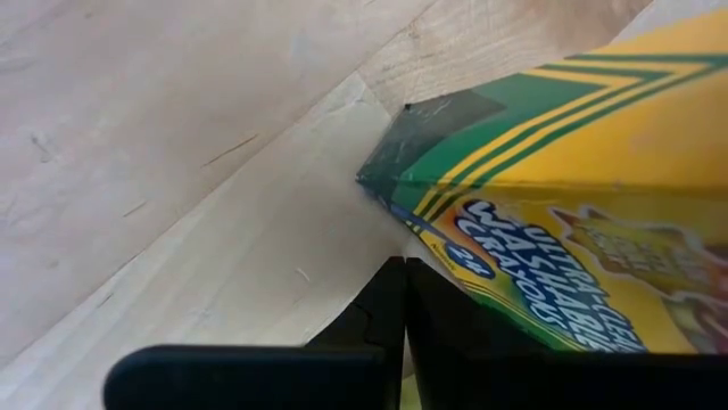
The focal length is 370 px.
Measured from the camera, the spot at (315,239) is 10.1 centimeters away.
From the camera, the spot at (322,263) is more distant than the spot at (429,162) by 2.1 centimeters.
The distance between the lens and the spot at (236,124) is 9.0 centimeters.
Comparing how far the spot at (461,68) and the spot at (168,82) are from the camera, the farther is the spot at (461,68).
